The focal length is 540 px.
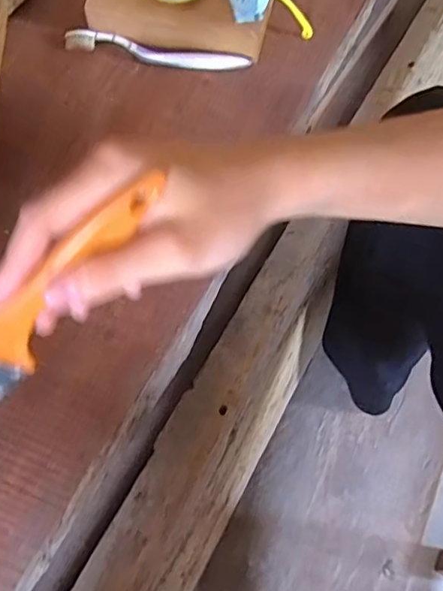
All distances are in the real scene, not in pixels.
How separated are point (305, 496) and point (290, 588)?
0.373ft

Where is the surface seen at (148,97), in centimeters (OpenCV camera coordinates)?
(-7.0, -18.8, 50.3)

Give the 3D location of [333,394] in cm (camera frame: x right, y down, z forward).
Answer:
(16.9, 14.9, 84.5)

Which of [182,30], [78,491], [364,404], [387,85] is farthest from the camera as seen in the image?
[364,404]

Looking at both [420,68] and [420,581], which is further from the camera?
[420,581]

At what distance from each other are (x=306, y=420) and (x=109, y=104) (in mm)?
540

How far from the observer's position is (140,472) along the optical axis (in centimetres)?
44.3

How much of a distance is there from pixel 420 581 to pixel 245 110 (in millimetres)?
647

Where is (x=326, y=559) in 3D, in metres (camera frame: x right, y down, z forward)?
(0.136, 0.345, 0.741)

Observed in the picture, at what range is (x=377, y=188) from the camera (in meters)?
0.30

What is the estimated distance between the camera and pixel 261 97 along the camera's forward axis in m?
0.50

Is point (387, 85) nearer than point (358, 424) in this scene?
Yes

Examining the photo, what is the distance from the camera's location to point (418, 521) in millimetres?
770

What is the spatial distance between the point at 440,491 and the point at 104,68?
726 mm

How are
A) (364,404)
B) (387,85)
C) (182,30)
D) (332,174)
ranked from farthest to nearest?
(364,404) → (387,85) → (182,30) → (332,174)

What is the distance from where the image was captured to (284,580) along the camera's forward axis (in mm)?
726

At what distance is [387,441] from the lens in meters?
0.81

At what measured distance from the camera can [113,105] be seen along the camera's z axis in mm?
503

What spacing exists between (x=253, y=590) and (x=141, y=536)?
378mm

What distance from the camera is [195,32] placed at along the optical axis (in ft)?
1.67

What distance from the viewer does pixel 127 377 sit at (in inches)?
15.83

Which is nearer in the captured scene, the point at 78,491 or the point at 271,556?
the point at 78,491

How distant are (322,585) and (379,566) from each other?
82mm
